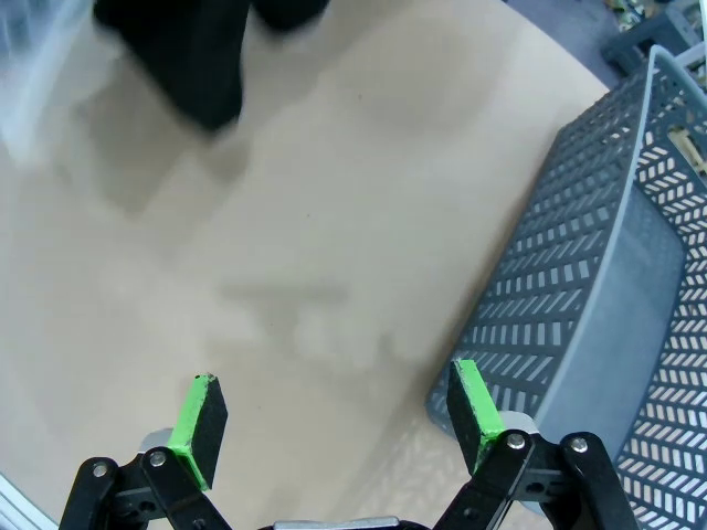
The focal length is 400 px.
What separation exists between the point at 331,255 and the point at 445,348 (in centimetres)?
9.8

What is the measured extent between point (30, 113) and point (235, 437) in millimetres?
291

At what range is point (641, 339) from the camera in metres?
0.299

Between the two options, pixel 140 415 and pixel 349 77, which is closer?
pixel 140 415

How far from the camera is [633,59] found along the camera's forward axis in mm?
1433

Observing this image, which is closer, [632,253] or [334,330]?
[334,330]

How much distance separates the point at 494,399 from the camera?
18.0 centimetres

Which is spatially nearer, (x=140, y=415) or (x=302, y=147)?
(x=140, y=415)

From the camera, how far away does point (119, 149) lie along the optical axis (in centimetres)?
23.5

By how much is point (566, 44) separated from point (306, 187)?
188.7 cm

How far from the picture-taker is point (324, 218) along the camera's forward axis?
10.15 inches

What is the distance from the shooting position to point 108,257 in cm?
22.8

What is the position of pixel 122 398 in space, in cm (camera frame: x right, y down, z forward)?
(-14.8, 7.8, 22.0)

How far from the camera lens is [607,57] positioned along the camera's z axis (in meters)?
1.512

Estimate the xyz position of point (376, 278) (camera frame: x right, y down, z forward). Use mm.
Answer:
(14, 2, 260)

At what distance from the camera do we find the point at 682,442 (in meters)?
0.224

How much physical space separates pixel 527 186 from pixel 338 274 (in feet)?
0.547

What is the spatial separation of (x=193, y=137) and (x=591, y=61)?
2003 mm

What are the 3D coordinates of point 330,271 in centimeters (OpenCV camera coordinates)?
(-1.5, -0.3, 25.5)

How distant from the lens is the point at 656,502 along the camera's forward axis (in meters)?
0.211

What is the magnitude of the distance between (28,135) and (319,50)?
237 millimetres
